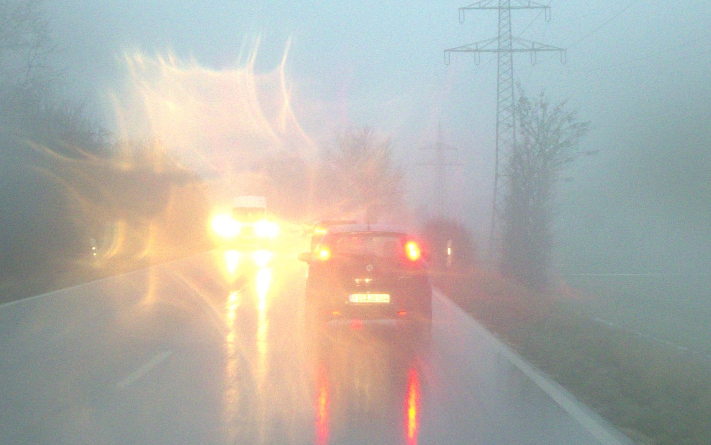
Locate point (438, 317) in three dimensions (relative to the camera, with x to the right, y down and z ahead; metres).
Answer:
(1.02, 1.16, 19.50)

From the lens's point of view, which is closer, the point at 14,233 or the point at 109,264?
the point at 109,264

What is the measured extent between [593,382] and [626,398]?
1282 millimetres

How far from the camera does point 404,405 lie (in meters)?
19.4

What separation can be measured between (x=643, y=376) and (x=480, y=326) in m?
4.92

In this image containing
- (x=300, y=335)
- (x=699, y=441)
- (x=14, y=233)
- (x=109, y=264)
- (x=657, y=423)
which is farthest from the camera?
(x=14, y=233)

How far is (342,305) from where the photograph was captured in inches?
771

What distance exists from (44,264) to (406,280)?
37778 millimetres

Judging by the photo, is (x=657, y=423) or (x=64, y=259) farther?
(x=64, y=259)

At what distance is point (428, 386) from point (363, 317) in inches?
45.9

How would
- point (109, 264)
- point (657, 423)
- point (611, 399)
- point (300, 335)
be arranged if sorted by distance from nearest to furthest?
point (657, 423) → point (611, 399) → point (300, 335) → point (109, 264)

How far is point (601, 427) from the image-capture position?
38.4ft

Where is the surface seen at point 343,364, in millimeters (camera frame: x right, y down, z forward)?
(-153, 1751, 19575)

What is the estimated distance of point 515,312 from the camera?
2543 cm

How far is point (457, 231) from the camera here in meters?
42.6

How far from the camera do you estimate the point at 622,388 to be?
45.3 feet

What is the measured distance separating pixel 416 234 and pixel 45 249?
37273mm

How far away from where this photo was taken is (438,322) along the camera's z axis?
19595 mm

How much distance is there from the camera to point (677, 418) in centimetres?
1193

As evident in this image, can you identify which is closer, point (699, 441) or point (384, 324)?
point (699, 441)

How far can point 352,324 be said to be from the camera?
19.6m

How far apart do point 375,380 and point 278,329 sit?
4.42 ft

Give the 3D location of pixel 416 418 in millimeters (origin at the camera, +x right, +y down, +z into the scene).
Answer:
(754, 2398, 19484)
